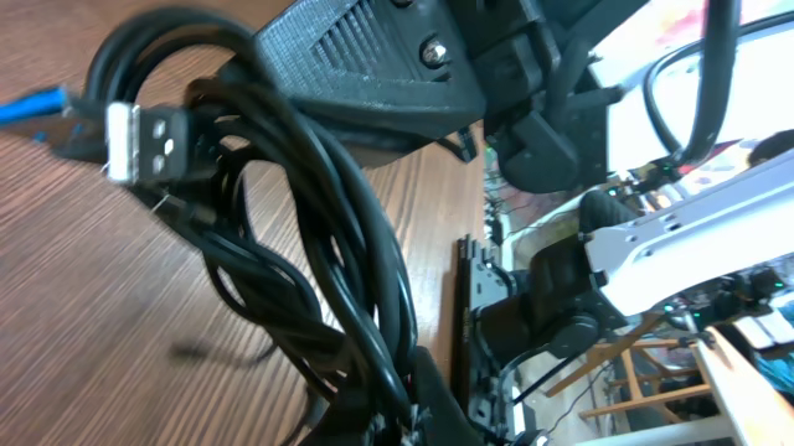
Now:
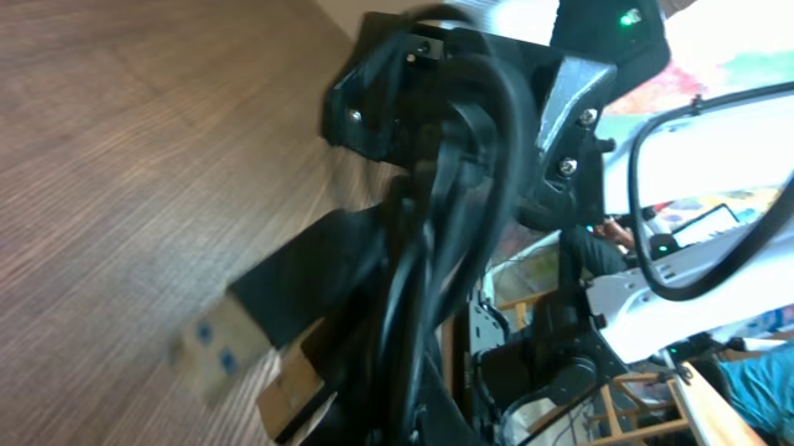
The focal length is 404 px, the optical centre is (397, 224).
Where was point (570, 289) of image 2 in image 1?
[569, 240]
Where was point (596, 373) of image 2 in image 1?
[597, 328]
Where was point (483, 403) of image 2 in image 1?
[481, 356]
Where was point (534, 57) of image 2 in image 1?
out of view
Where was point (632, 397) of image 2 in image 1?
[654, 363]
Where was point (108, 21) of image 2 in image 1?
out of view
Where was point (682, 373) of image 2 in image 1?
[705, 337]
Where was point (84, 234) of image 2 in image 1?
[69, 185]
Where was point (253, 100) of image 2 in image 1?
hidden
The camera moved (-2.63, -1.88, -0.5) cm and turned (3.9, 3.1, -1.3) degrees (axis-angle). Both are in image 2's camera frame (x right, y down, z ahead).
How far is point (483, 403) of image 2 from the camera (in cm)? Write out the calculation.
Match in image 1: (481, 356)
Lens distortion: small
With the camera's turn undone = (481, 356) rotated by (-3.9, -3.1, 1.3) degrees = (457, 387)
Shift in x = 457 - 483 = -26 px
Pixels from centre = 457 - 397 = 60 px
Depth = (focal length * move right - pixels from centre * move ahead) / shift = (404 * (-2.63) - 60 * (-0.5)) / (-26) = (-1062.52 - (-30)) / (-26) = -1032.52 / (-26) = 39.7 cm
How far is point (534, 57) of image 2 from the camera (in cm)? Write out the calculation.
Match in image 1: out of view, so can't triangulate
Depth ≈ 16.5 cm
